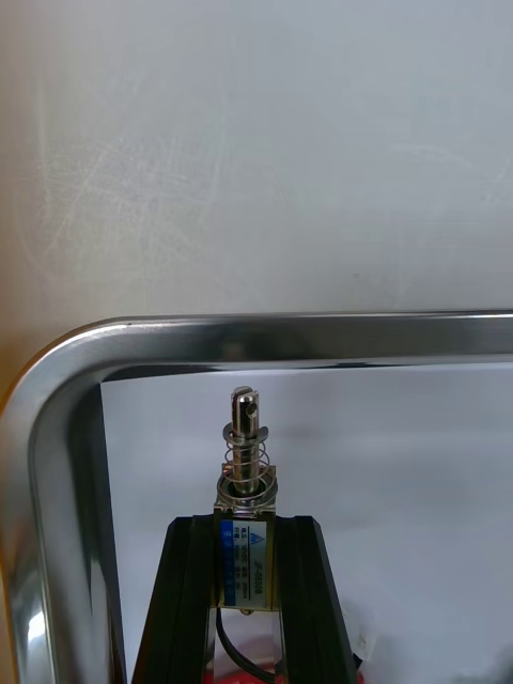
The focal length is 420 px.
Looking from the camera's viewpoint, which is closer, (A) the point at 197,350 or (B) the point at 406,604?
(A) the point at 197,350

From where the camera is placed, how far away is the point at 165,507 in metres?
0.145

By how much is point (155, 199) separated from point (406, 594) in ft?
0.564

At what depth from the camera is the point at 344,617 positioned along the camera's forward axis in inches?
6.30

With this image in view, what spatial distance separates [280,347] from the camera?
110 mm

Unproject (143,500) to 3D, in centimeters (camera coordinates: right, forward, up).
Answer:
(-3.5, 14.4, -5.8)

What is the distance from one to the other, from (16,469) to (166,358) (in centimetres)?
5.0

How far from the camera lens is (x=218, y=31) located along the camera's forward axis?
124 millimetres

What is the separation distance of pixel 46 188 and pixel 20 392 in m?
0.063

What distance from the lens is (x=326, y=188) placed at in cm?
13.4

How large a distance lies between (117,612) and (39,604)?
40 mm

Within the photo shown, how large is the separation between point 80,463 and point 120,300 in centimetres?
5.2

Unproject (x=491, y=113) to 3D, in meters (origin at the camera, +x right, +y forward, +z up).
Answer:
(0.080, 0.135, 0.071)

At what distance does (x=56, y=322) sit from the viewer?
134 mm

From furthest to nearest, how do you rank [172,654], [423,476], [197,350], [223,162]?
[423,476]
[223,162]
[197,350]
[172,654]

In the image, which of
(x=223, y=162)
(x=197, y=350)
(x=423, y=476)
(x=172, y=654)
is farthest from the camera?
(x=423, y=476)

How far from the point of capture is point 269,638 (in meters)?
0.158

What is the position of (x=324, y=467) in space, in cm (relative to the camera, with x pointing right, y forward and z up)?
(2.8, 14.8, -4.8)

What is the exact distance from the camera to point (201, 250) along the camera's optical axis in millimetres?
134

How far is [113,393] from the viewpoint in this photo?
0.446ft

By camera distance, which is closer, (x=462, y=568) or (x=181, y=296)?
(x=181, y=296)

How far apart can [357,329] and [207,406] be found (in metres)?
0.057
